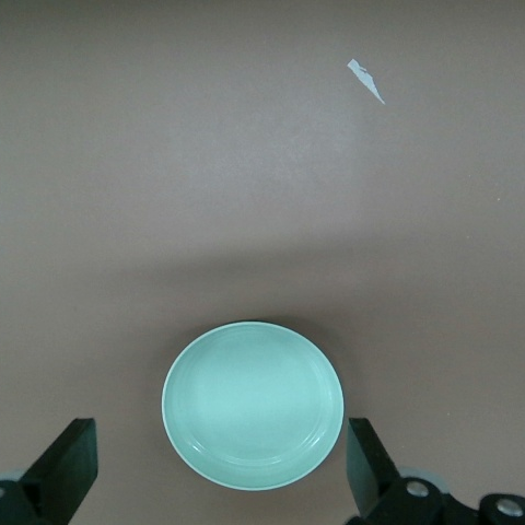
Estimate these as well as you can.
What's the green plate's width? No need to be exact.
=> 0.19 meters.
